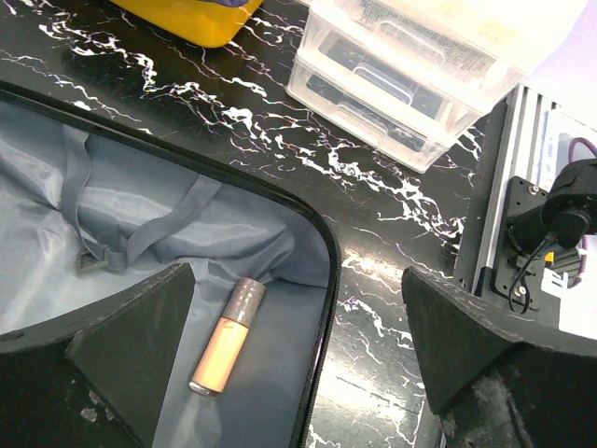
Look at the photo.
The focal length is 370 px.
[request] I want to add a text label beside the grey cap seen at (247, 294) on its side away from the gripper. Should it go to the right or left of the grey cap seen at (247, 294)?
[reply] left
[request] Sorting by position in the frame with the highest in the image listed first, which of the peach tube or the grey cap seen at (247, 294) comes first?
[reply] the grey cap
